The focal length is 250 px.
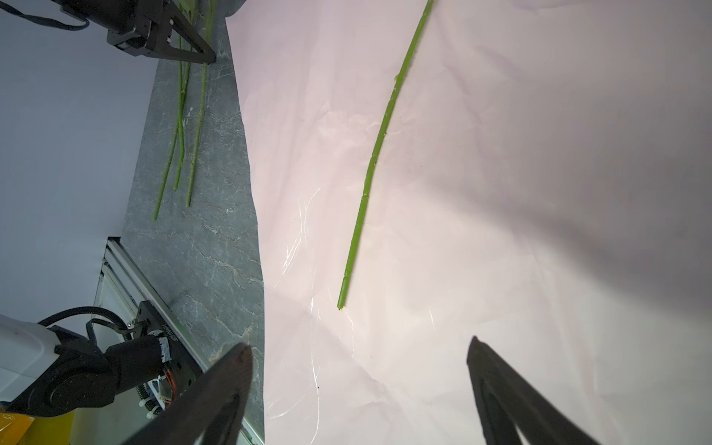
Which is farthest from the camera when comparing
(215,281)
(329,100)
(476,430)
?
(215,281)

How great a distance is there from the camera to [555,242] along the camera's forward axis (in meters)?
0.165

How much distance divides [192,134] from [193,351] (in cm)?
31.2

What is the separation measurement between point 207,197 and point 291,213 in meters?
0.172

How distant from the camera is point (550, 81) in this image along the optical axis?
0.559ft

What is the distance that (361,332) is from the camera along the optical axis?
0.232 m

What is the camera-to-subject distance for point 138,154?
0.505m

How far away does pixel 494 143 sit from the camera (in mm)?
185

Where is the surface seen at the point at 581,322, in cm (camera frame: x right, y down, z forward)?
(14.0, 6.4, 15.7)

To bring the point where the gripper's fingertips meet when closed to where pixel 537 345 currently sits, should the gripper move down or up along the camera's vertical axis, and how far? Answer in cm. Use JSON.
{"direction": "down", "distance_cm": 3.1}

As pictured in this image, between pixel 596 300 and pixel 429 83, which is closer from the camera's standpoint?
pixel 596 300

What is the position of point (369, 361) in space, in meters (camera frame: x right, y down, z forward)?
(0.009, 0.124, 0.226)

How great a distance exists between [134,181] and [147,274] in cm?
18.3

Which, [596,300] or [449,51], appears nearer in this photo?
[596,300]

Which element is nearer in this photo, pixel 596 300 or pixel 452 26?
pixel 596 300

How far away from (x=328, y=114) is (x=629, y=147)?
233 mm

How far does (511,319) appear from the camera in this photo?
0.175m

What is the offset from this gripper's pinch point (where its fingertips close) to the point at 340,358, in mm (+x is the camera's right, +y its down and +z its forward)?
(-17, 79, 147)

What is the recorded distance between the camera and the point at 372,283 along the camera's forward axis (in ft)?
0.750

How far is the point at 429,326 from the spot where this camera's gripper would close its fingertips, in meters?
0.127

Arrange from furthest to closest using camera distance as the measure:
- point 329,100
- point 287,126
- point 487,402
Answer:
point 287,126 > point 329,100 > point 487,402

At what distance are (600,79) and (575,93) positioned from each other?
0.045ft

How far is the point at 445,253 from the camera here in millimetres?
199

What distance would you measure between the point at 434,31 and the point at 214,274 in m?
0.376

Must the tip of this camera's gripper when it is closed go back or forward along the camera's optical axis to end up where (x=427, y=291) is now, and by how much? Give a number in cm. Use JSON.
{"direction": "forward", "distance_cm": 11.0}

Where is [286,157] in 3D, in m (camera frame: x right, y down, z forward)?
(-0.085, -0.063, 0.291)

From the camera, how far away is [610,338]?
0.492 feet
